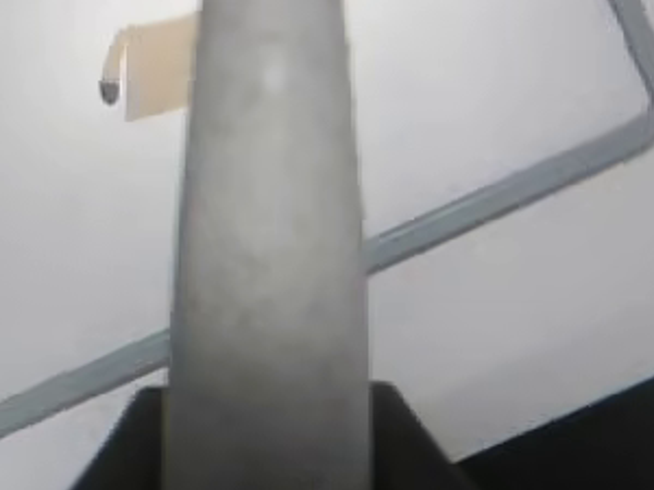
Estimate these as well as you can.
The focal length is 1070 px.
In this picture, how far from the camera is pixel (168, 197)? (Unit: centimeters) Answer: 28.9cm
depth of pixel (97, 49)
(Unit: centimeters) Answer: 28.8cm
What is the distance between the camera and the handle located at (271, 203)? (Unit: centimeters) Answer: 9.3cm
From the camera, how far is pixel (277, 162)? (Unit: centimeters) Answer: 9.4cm
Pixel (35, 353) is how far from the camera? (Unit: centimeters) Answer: 29.0cm
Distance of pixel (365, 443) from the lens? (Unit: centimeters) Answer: 9.3cm
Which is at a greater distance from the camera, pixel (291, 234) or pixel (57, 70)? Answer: pixel (57, 70)
